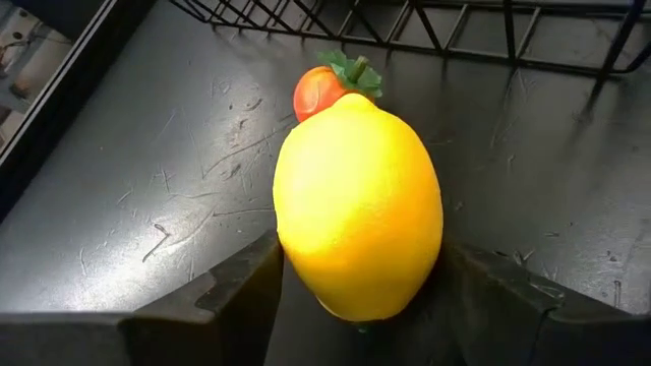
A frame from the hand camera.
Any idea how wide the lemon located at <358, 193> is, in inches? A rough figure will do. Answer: Probably around 2 in.
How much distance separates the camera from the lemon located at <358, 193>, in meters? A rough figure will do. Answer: The lemon located at <358, 193> sits about 0.08 m away.
